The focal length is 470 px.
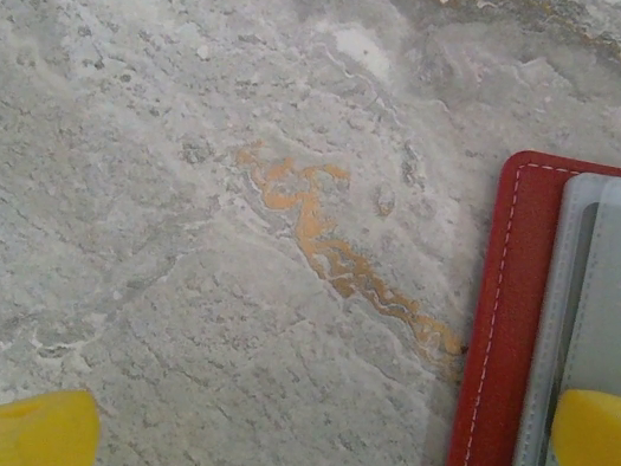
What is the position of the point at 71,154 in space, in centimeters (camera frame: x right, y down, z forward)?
(-6.1, -2.0, 11.9)

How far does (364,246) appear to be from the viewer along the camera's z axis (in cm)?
10.9

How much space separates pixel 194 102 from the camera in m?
0.117

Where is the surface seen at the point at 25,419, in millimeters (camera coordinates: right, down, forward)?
(-47, 31, 76)

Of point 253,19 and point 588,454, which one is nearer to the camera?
point 588,454

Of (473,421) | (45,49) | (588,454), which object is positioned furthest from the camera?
(45,49)

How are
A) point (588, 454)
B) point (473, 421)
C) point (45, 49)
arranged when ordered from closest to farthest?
point (588, 454), point (473, 421), point (45, 49)

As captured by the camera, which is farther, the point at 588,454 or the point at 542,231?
the point at 542,231

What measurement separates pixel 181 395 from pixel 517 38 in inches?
4.62

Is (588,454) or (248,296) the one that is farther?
(248,296)

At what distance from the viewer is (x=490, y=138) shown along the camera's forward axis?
0.359 ft

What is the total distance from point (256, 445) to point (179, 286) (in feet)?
0.135

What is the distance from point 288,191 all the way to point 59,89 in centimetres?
6.6

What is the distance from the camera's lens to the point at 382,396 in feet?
0.343

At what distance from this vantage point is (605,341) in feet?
0.308

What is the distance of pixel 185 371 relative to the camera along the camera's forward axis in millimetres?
109

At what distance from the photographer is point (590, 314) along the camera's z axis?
95 mm

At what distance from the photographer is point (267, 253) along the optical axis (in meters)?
0.111

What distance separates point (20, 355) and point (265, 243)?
0.219 feet

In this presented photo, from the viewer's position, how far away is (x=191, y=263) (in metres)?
0.113

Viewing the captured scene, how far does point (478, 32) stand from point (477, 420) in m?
0.091

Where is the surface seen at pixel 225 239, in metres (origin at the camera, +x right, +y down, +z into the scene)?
(-0.020, 0.002, 0.112)

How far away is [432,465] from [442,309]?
35mm
